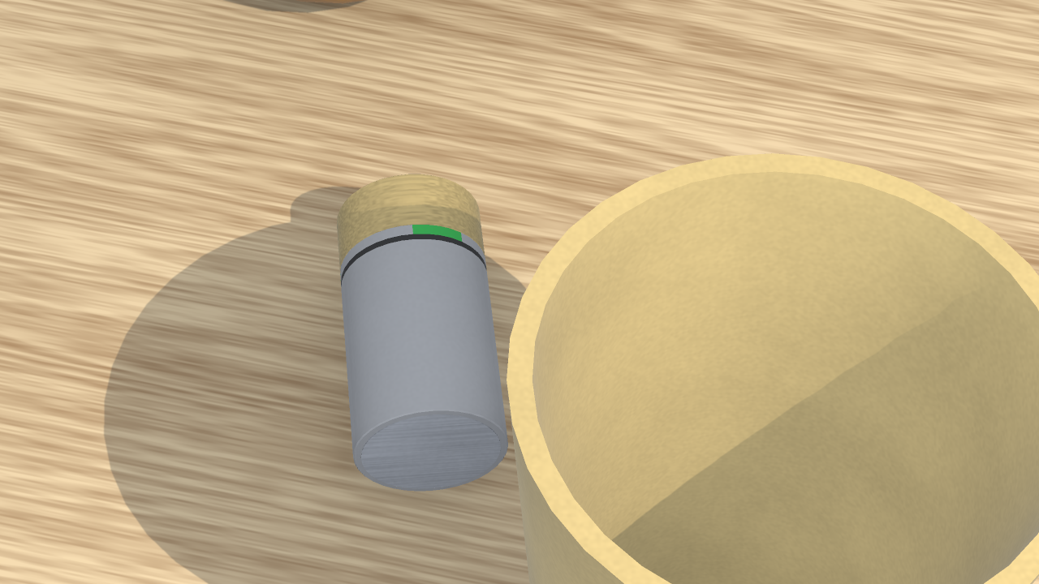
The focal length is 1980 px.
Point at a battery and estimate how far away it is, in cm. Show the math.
Position in the image: (419, 335)
Opposite edges: (400, 175), (435, 489)
Apparent size = √((435 − 400)² + (489 − 175)²) = 316 px
Actual size ≈ 5.5 cm
Depth = focal length × actual size / apparent size = 1980 × 5.5 / 316 = 34.5 cm
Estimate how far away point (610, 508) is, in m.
0.294
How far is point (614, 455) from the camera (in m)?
0.284
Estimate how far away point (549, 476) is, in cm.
22.3
